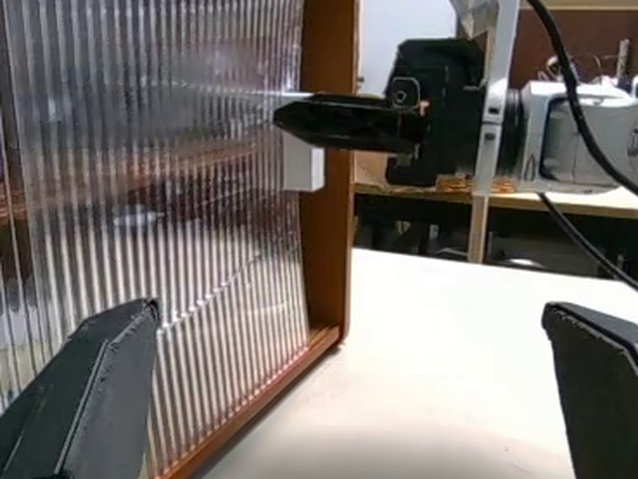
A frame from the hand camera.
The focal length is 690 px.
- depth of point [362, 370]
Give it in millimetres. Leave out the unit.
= 470
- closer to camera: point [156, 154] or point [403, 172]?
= point [156, 154]
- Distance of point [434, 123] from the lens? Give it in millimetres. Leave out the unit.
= 361
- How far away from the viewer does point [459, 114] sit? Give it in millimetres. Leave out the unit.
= 358
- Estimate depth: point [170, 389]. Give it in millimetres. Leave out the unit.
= 324
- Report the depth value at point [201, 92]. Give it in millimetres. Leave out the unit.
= 314
